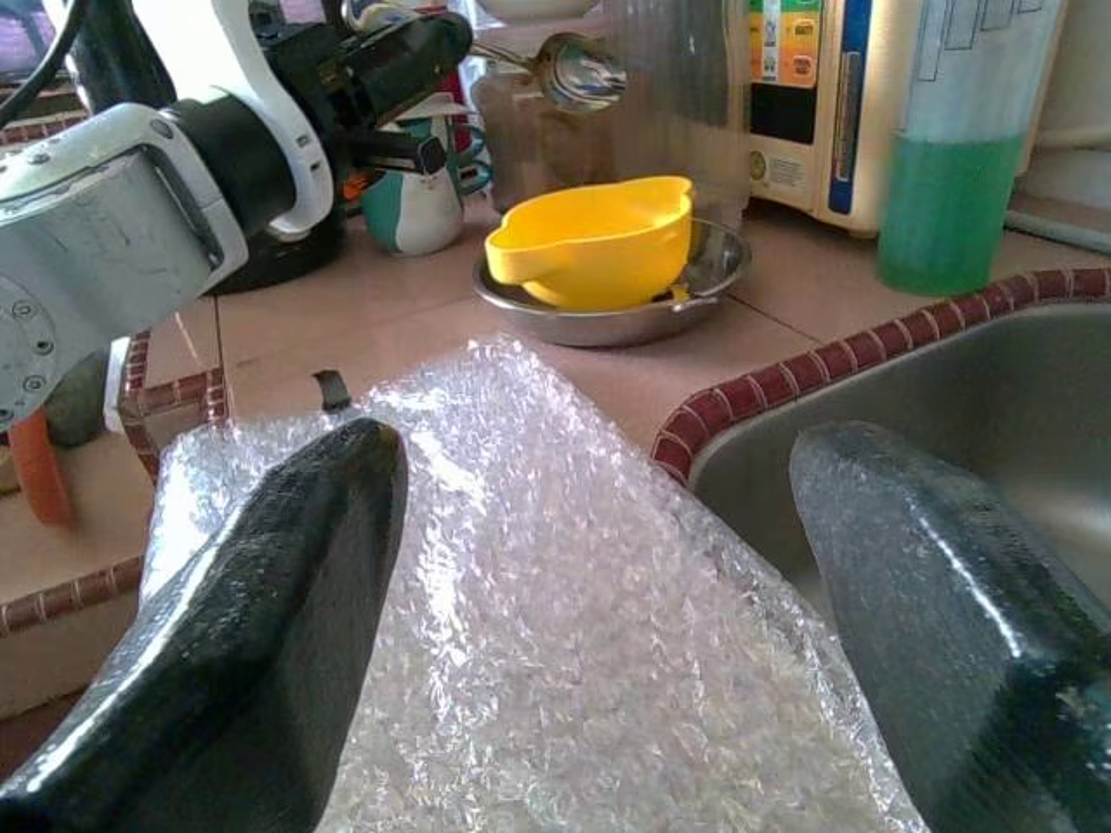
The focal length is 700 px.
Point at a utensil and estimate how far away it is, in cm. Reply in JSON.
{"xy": [580, 77], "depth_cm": 45.8}
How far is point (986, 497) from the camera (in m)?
0.070
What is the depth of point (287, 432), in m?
0.317
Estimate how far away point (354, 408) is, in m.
0.326
